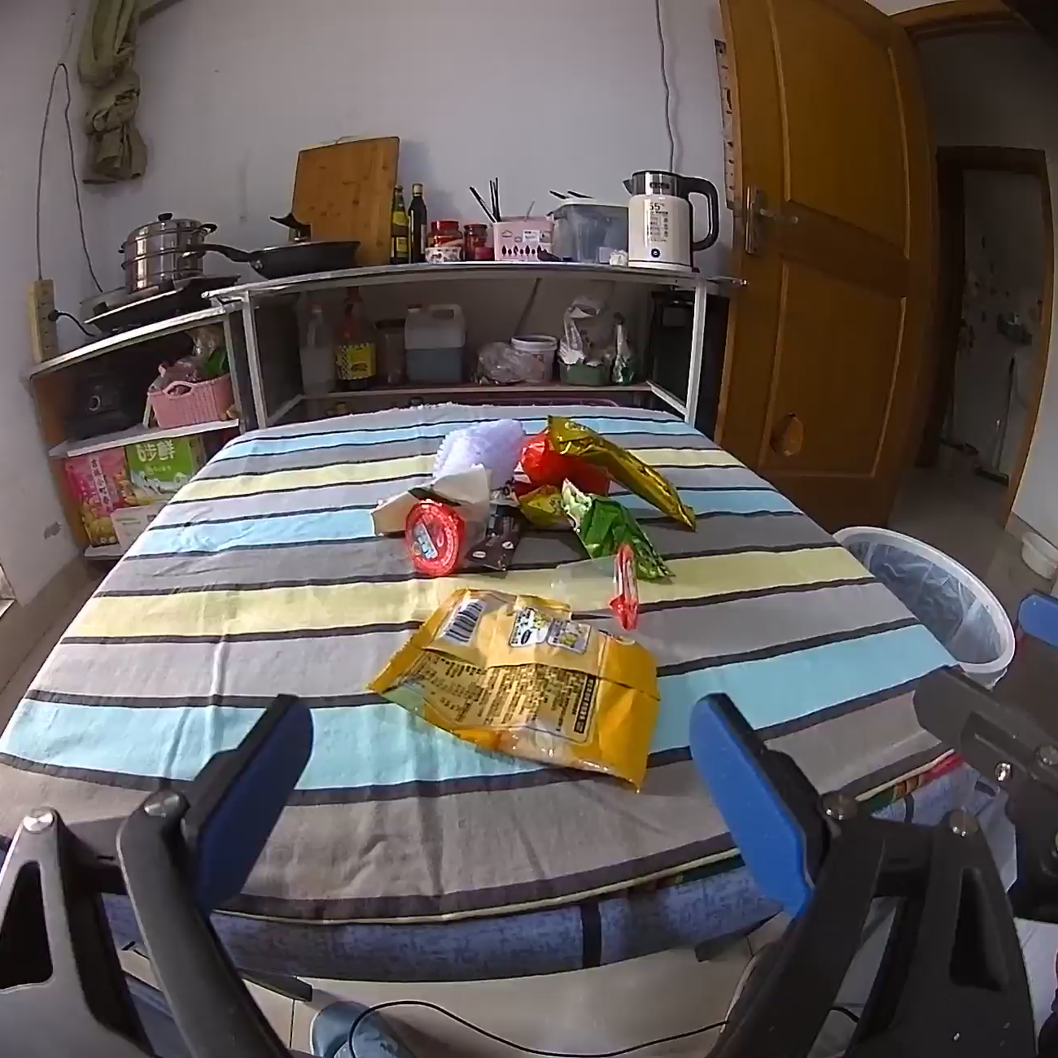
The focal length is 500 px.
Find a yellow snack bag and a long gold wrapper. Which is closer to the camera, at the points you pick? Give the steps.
Yellow snack bag: pixel (498, 670), depth ≈ 23.0 cm
Long gold wrapper: pixel (570, 439), depth ≈ 32.8 cm
Depths: 23.0 < 32.8
Closer to the camera: yellow snack bag
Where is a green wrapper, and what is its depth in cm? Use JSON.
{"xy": [602, 523], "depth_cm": 29.5}
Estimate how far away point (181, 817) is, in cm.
6.1
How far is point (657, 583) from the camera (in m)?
0.303
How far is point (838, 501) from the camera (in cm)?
133.6
